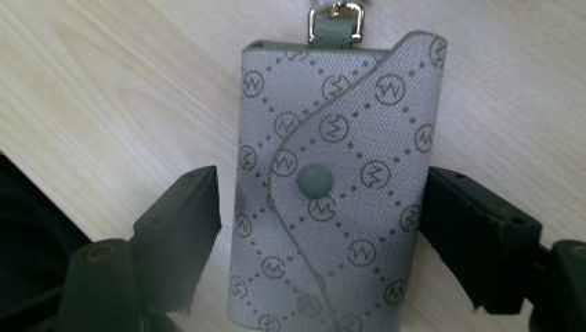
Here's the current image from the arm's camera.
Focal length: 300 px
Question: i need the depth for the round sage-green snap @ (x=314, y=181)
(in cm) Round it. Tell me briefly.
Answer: Looks like 9 centimeters.

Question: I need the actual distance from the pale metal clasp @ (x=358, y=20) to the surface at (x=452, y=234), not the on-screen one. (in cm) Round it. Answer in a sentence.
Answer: It's about 7 centimeters.

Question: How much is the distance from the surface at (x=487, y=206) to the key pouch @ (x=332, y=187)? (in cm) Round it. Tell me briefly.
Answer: Looks like 4 centimeters.

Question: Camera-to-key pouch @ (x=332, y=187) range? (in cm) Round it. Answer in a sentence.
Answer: The camera is 9 centimeters from the key pouch @ (x=332, y=187).

